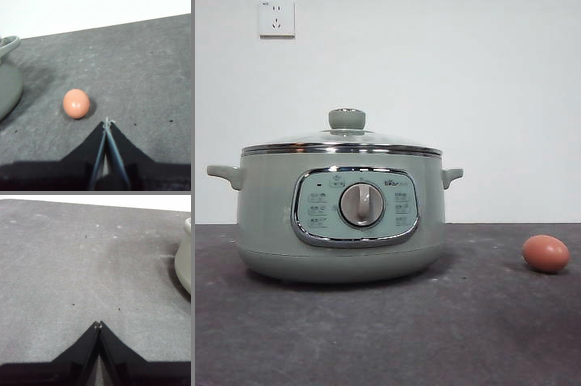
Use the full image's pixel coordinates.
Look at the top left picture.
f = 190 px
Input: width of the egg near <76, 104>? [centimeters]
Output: 4.4
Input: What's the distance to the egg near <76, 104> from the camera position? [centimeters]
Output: 29.6
